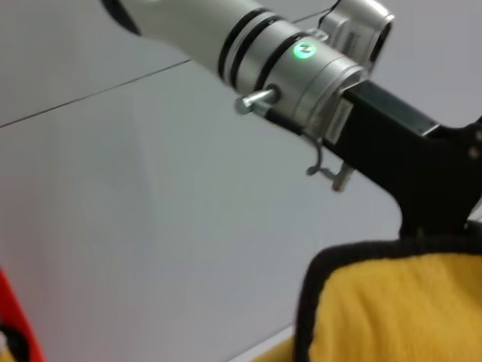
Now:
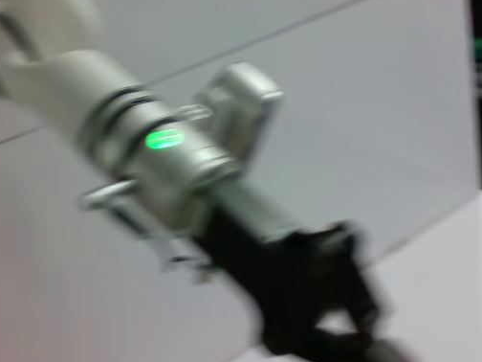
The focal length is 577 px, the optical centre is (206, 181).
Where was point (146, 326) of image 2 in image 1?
[199, 287]
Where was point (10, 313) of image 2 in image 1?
[75, 263]
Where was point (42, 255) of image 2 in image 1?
[107, 211]
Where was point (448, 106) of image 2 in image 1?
out of view
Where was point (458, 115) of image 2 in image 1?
out of view
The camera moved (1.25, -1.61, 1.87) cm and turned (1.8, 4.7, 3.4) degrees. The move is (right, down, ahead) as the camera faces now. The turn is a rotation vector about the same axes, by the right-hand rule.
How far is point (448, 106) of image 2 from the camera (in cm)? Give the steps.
In image 1: out of view, so can't triangulate
Depth ~ 86.9 cm
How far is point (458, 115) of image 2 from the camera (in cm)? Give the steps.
In image 1: out of view, so can't triangulate
Depth ~ 88.6 cm
